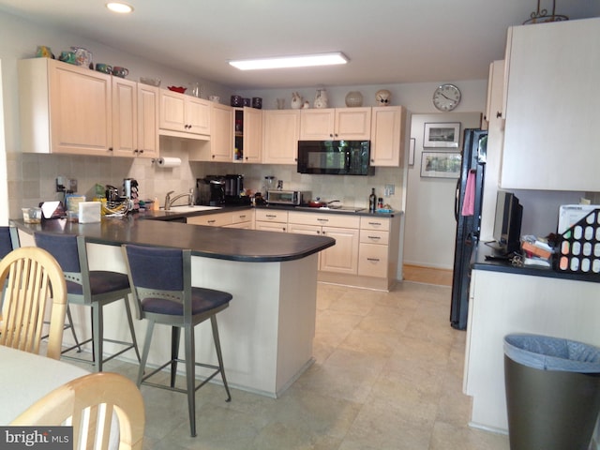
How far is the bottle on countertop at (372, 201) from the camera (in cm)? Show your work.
Edge pixels: (372, 187), (372, 212)
Actual size ≈ 31.0 cm
Apparent size = 212 - 187 = 25 px
Focal length ≈ 430 px
Distance from the camera = focal length · actual size / apparent size = 430 · 31.0 / 25 = 533.2 cm
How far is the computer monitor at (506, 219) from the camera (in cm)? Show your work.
Edge pixels: (510, 192), (505, 254)
Actual size ≈ 38.0 cm
Apparent size = √((510 - 505)² + (254 - 192)²) = 62 px
Distance from the camera = focal length · actual size / apparent size = 430 · 38.0 / 62 = 263.5 cm
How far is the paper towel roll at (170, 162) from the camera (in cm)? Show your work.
Edge pixels: (157, 161), (181, 162)
Actual size ≈ 26.5 cm
Apparent size = √((181 - 157)² + (162 - 161)²) = 24 px
Distance from the camera = focal length · actual size / apparent size = 430 · 26.5 / 24 = 474.8 cm
